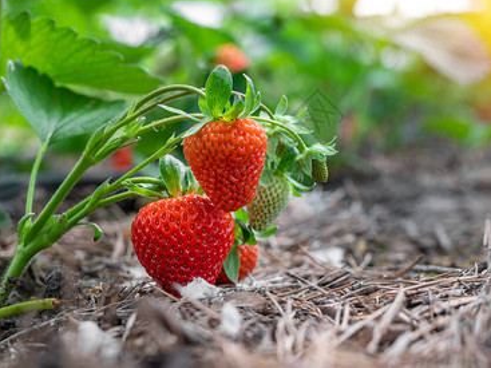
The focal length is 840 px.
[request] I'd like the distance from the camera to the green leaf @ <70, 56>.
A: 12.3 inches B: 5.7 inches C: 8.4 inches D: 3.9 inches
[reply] A
